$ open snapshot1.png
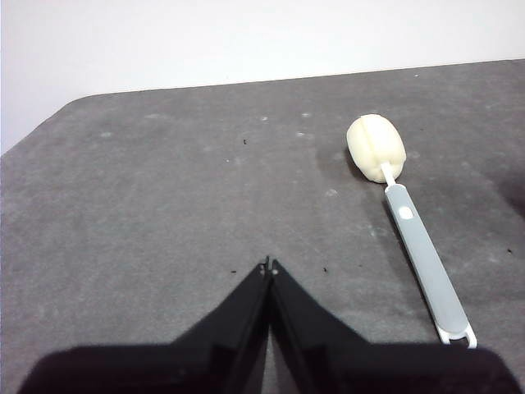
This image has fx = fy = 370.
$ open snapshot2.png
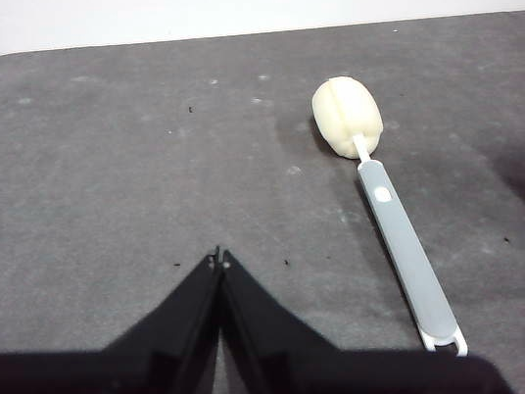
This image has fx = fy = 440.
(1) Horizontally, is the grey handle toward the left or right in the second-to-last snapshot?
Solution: right
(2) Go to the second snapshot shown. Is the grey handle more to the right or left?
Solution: right
